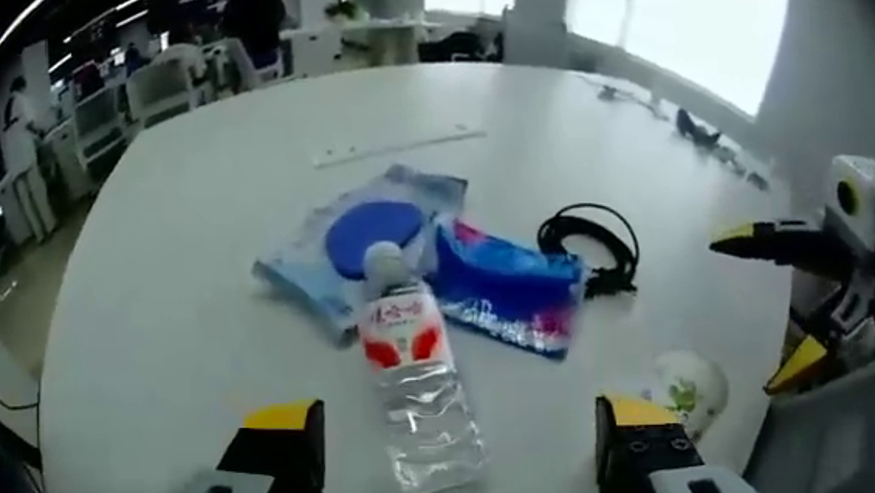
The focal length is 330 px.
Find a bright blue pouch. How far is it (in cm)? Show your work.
Position in the image: (496, 286)
Edge pixels: (430, 267), (574, 310)
Span in pixels = √((574 − 430)² + (310 − 267)²) = 150 px
Physical span ≈ 12.2 cm
Depth = focal length × physical span ÷ span in pixels = 330 × 12.2 ÷ 150 = 26.8 cm
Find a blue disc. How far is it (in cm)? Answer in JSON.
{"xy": [364, 224], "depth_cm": 30.8}
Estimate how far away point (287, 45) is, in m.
2.132
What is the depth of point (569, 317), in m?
0.253
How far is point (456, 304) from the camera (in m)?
0.258
